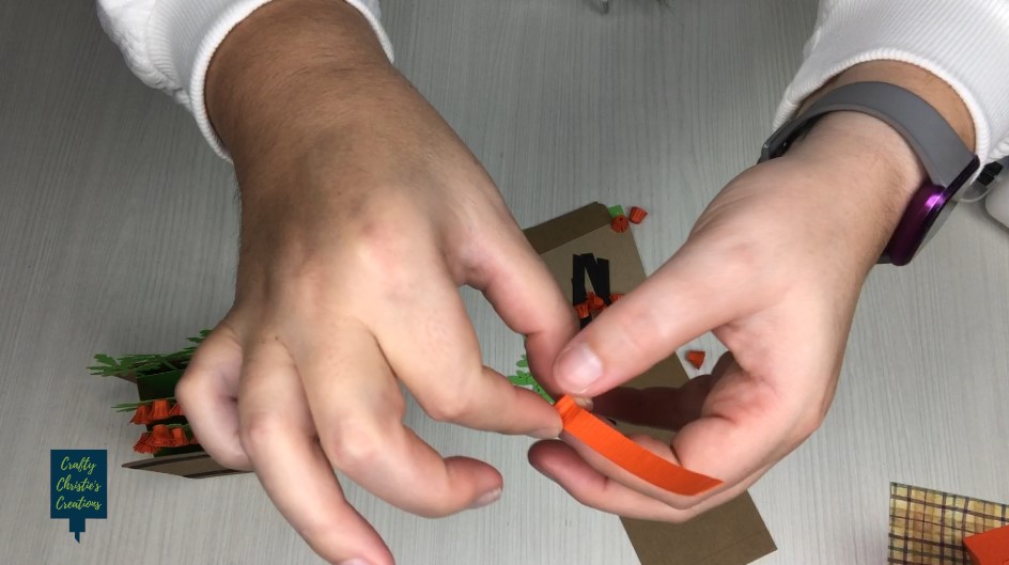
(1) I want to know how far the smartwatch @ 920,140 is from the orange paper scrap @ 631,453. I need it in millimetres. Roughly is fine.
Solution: 146 millimetres
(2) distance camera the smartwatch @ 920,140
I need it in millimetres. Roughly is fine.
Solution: 297 millimetres
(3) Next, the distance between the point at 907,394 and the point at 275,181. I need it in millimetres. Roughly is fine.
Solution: 329 millimetres
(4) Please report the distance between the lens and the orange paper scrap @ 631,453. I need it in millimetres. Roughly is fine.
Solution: 275 millimetres
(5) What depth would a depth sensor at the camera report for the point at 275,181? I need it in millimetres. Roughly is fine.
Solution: 270 millimetres
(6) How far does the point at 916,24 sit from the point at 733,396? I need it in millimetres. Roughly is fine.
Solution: 154 millimetres
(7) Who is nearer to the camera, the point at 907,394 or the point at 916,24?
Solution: The point at 916,24
